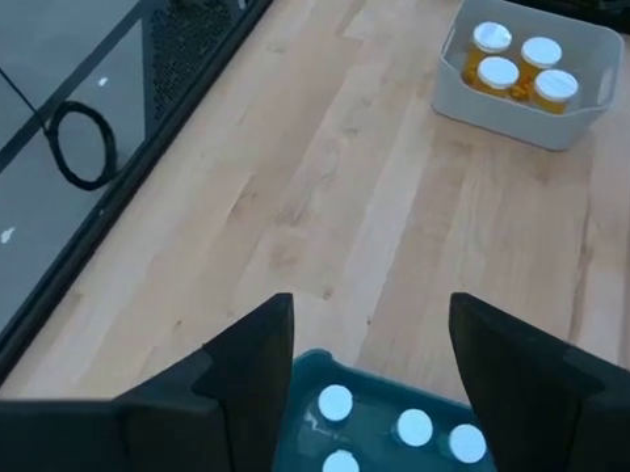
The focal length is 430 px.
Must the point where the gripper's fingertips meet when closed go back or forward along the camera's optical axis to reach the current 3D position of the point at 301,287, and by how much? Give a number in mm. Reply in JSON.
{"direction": "forward", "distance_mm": 328}

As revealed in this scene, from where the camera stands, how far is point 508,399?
75 mm

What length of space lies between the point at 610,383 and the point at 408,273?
1.265 feet

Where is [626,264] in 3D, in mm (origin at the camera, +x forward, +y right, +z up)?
(435, 333, -30)

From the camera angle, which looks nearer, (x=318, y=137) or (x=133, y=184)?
(x=133, y=184)

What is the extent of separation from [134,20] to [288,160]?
1.82 metres

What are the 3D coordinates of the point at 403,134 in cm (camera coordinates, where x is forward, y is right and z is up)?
(52.3, 11.0, 12.6)

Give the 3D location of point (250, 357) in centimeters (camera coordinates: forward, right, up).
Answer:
(7.1, -1.1, -2.0)

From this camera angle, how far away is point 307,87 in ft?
1.85

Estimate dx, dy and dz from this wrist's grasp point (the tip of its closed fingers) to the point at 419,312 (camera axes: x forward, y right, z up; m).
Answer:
(0.311, 0.089, -0.057)

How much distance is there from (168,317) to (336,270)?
17.4 centimetres

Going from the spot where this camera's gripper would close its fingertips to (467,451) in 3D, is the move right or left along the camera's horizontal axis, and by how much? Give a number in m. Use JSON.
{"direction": "right", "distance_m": 0.098}

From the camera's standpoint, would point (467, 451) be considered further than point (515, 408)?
Yes

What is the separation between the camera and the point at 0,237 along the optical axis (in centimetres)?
142.6

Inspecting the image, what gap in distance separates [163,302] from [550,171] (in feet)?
1.51

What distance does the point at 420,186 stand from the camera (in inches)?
19.18

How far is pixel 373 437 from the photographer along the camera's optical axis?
1.196 feet

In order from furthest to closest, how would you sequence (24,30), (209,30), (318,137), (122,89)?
(24,30), (122,89), (209,30), (318,137)

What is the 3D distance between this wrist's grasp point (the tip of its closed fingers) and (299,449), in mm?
303

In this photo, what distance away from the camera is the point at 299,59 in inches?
23.10

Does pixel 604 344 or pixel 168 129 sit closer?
pixel 604 344

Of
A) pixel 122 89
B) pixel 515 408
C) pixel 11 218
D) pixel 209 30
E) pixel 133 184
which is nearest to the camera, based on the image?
pixel 515 408

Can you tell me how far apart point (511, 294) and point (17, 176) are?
169.0 cm

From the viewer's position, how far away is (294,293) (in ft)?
1.43

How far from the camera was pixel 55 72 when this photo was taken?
5.830 feet

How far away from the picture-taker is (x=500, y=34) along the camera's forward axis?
0.50 meters

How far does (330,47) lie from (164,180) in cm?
29.5
